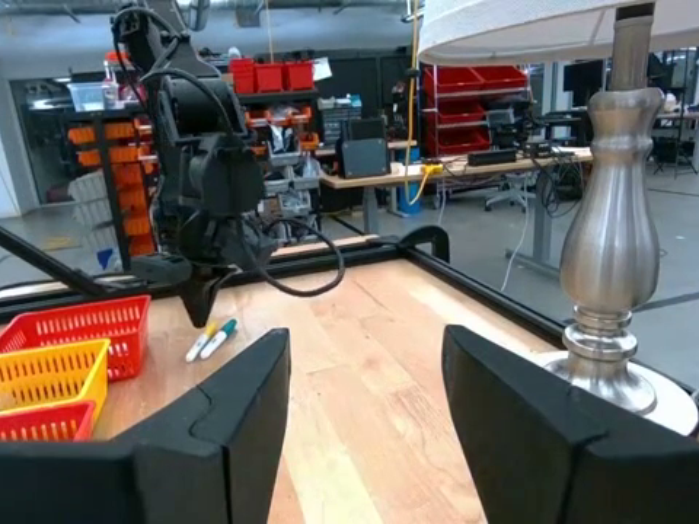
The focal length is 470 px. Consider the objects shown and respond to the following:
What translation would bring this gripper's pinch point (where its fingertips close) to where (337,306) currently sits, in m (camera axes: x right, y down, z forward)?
(-0.021, 0.039, 0.509)

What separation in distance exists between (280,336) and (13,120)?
5.971m

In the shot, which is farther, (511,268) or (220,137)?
(511,268)

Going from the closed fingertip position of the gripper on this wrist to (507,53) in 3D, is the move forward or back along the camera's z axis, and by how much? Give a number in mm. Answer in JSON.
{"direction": "forward", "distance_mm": 192}

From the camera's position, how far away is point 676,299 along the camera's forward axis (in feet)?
8.334

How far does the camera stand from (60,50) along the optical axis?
4698mm

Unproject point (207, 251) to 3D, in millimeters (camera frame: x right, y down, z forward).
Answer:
(-151, -12, 489)

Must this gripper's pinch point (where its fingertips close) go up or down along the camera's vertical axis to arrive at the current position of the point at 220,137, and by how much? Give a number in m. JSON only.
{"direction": "up", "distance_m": 0.134}

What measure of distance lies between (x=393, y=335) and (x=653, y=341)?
6.800 ft

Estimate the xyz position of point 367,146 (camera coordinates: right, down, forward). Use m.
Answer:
(0.087, -0.577, 2.359)

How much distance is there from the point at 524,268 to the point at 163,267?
288.8 centimetres

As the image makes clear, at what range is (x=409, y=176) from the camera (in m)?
2.391

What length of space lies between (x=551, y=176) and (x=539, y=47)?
2.768 m

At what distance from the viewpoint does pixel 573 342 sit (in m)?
0.336

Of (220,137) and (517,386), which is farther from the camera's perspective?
(220,137)

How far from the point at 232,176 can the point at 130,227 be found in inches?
96.24

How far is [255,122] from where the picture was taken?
216.9 centimetres

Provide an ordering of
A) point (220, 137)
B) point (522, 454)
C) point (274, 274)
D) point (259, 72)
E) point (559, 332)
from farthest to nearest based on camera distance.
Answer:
1. point (259, 72)
2. point (274, 274)
3. point (559, 332)
4. point (220, 137)
5. point (522, 454)

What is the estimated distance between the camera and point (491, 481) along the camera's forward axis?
0.083 m

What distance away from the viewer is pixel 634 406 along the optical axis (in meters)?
0.320

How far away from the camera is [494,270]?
3085 millimetres

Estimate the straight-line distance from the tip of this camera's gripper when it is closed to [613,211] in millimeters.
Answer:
254

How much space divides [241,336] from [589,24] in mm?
440

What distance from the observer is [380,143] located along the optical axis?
2374 millimetres

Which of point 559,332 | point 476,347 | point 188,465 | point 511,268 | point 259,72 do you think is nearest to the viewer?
point 188,465

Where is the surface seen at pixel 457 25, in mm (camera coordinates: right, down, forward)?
(55, -121, 243)

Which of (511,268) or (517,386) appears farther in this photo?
(511,268)
